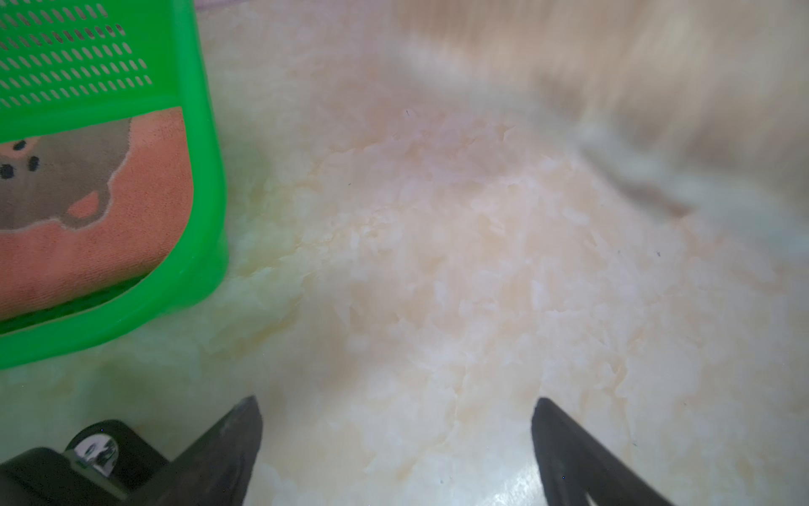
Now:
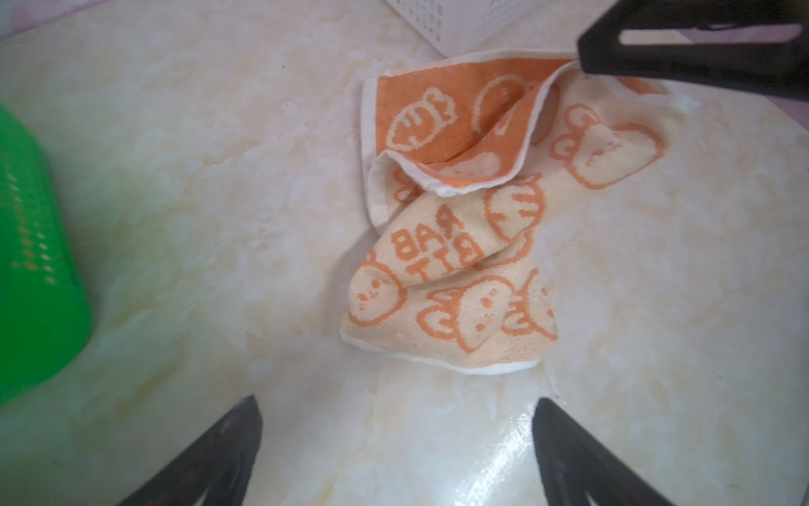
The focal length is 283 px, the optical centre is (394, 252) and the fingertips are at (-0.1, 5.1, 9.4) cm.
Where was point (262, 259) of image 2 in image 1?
[371, 245]
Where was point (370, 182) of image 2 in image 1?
[474, 195]
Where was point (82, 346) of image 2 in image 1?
[215, 286]
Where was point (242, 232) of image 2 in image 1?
[356, 217]
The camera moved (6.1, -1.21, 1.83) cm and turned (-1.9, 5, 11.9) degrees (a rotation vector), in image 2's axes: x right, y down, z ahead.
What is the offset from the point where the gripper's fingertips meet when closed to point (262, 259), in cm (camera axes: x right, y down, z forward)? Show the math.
In image 1: (371, 245)
Lens distortion: small
Without the rotation = (371, 245) rotated by (1.9, -5, -11.9) degrees = (344, 243)
Parallax in x = 344 - 262 = 82 px
Pixels from centre = 344 - 394 = -50 px
Depth = (focal length * move right - pixels from centre * move ahead) / parallax = (283 * 6.1 - (-50) * 1.83) / 82 = (1726.3 - (-91.5)) / 82 = 1817.8 / 82 = 22.2 cm
Right of the camera = (x - centre x) * depth / focal length = (262 - 394) * 22.2 / 283 = -10.4 cm
Down from the camera = (y - centre y) * depth / focal length = (259 - 252) * 22.2 / 283 = 0.5 cm
From the fingertips = (right, down, depth) - fingertips = (-10.4, 0.5, 22.2) - (-0.1, 5.1, 9.4) = (-10.3, -4.6, 12.8) cm
Would the fingertips close on that exact spot? no
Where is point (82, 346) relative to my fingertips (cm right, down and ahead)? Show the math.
In image 1: (215, 286)
Lens distortion: small
Without the rotation = (215, 286) rotated by (1.9, -5, -11.9) degrees = (190, 319)
Parallax in x = 190 - 82 = 108 px
Pixels from centre = 190 - 394 = -204 px
Depth = (focal length * move right - pixels from centre * move ahead) / parallax = (283 * 6.1 - (-204) * 1.83) / 108 = (1726.3 - (-373.32)) / 108 = 2099.62 / 108 = 19.4 cm
Right of the camera: about -21.5 cm
Down from the camera: about 6.0 cm
From the fingertips = (right, down, depth) - fingertips = (-21.5, 6.0, 19.4) - (-0.1, 5.1, 9.4) = (-21.4, 0.9, 10.0) cm
Would the fingertips close on that exact spot? no
